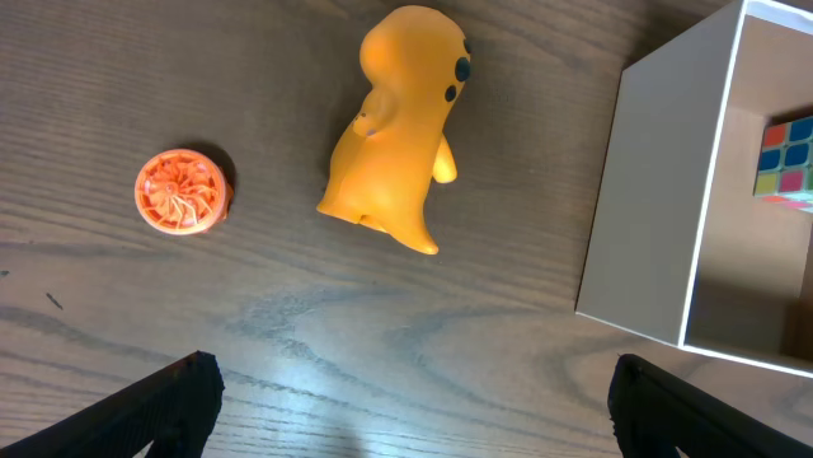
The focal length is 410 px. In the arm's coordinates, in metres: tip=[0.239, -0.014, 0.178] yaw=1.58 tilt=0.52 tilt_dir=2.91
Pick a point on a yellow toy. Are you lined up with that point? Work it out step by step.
Yellow toy: at (390, 153)
Spot straight below the gripper: (371, 291)
Error right in the picture ≈ 0.007 m
Error up in the picture ≈ 0.081 m
Picture right, in the arm's axes = (cos(yaw), sin(yaw)) = (cos(1.58), sin(1.58)) = (-0.009, 1.000)
Picture up, in the arm's axes = (-sin(yaw), cos(yaw)) = (-1.000, -0.009)
Move = error right × picture right + error up × picture up = 0.007 × (-0.009, 1.000) + 0.081 × (-1.000, -0.009) = (-0.081, 0.006) m
New position = tip + move = (0.239, -0.014) + (-0.081, 0.006) = (0.158, -0.008) m
Length of the move = √((-0.081)² + 0.006²) = 0.081 m
Lined up (within 0.02 m)? 0.081 ≥ 0.02, so no
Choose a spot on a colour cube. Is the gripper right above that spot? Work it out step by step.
Colour cube: at (783, 186)
Spot straight below the gripper: (371, 291)
Error right in the picture ≈ 0.296 m
Error up in the picture ≈ 0.077 m
Picture right, in the arm's axes = (cos(yaw), sin(yaw)) = (cos(1.58), sin(1.58)) = (-0.009, 1.000)
Picture up, in the arm's axes = (-sin(yaw), cos(yaw)) = (-1.000, -0.009)
Move = error right × picture right + error up × picture up = 0.296 × (-0.009, 1.000) + 0.077 × (-1.000, -0.009) = (-0.080, 0.295) m
New position = tip + move = (0.239, -0.014) + (-0.080, 0.295) = (0.159, 0.281) m
Length of the move = √((-0.080)² + 0.295²) = 0.306 m
Lined up (within 0.02 m)? 0.306 ≥ 0.02, so no
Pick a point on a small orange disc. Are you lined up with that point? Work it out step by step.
Small orange disc: at (182, 185)
Spot straight below the gripper: (371, 291)
Error right in the picture ≈ -0.114 m
Error up in the picture ≈ 0.067 m
Picture right, in the arm's axes = (cos(yaw), sin(yaw)) = (cos(1.58), sin(1.58)) = (-0.009, 1.000)
Picture up, in the arm's axes = (-sin(yaw), cos(yaw)) = (-1.000, -0.009)
Move = error right × picture right + error up × picture up = -0.114 × (-0.009, 1.000) + 0.067 × (-1.000, -0.009) = (-0.066, -0.115) m
New position = tip + move = (0.239, -0.014) + (-0.066, -0.115) = (0.173, -0.129) m
Length of the move = √((-0.066)² + (-0.115)²) = 0.133 m
Lined up (within 0.02 m)? 0.133 ≥ 0.02, so no
